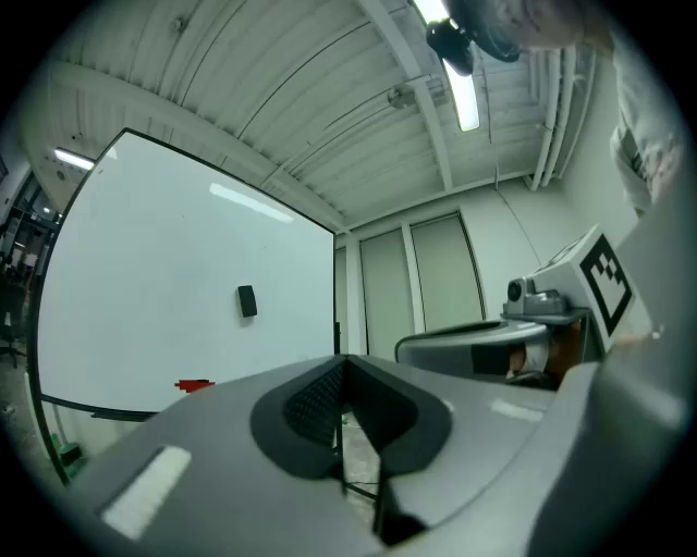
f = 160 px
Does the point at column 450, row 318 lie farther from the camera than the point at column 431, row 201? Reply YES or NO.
NO

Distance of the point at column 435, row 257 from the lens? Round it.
2.0 meters

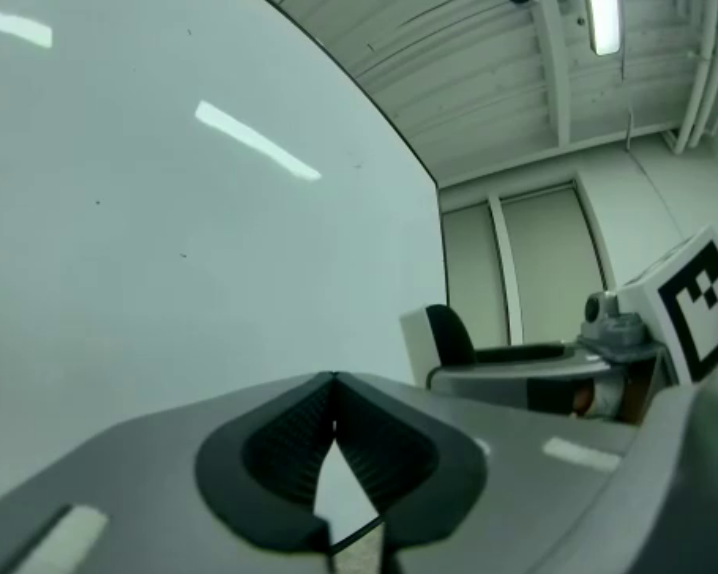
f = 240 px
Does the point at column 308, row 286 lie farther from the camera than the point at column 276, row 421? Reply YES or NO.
YES

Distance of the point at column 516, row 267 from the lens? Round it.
1.8 meters

